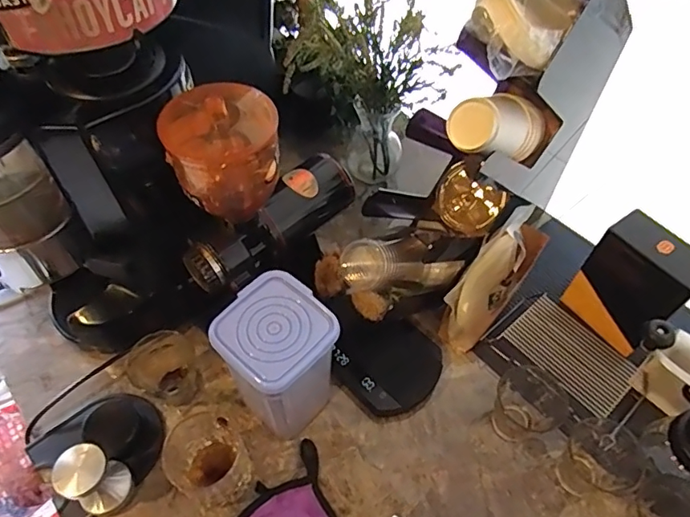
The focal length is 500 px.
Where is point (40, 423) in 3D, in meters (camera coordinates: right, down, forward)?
(-0.375, 0.203, 0.620)

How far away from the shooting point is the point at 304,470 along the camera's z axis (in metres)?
0.595

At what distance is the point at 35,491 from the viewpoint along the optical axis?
131.8 cm

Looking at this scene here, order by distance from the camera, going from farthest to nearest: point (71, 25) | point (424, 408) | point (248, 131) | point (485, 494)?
point (424, 408)
point (485, 494)
point (248, 131)
point (71, 25)

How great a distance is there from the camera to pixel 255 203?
500 mm

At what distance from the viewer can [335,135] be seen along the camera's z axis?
960mm

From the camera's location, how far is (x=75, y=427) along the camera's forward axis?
61.6 centimetres

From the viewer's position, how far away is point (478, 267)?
67.2 centimetres

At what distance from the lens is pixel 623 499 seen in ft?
1.882

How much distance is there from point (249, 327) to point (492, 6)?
15.10 inches

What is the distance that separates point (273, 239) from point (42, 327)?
37.9cm

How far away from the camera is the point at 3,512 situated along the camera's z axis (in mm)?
1207

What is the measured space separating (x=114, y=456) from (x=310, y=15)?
65.9 centimetres

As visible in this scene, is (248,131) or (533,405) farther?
(533,405)

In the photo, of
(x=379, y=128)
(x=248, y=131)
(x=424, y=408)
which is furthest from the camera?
(x=379, y=128)

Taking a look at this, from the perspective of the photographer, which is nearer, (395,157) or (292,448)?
(292,448)

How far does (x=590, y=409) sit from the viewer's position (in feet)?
1.923

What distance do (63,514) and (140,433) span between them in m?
0.111

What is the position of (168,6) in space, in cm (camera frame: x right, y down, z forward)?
(-15.1, -21.7, 43.3)

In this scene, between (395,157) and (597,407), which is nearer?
(597,407)

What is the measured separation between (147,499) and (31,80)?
1.512 feet

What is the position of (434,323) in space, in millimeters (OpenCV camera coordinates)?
(128, 92, 718)

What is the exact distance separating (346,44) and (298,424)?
53.3cm
